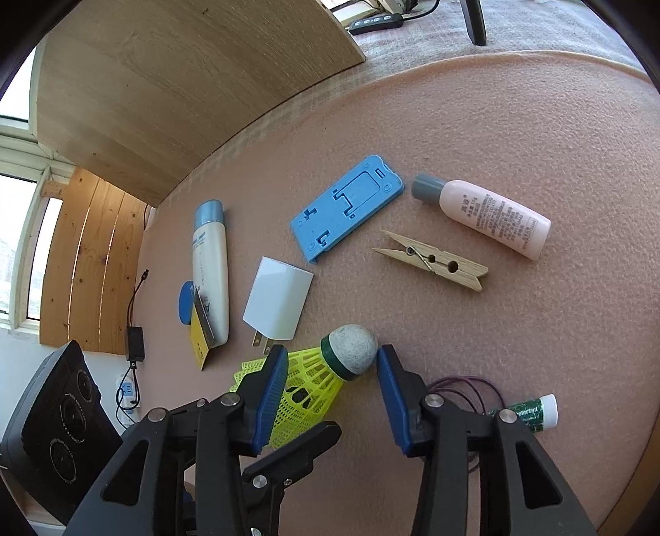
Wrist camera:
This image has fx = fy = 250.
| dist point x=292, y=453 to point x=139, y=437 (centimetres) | 7.1 |
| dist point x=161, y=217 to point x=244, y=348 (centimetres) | 41.6 |
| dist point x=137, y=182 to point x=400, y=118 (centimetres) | 52.4 |
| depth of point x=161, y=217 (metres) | 0.435 |
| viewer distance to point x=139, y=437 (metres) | 0.051 |
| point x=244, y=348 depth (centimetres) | 20.1 |
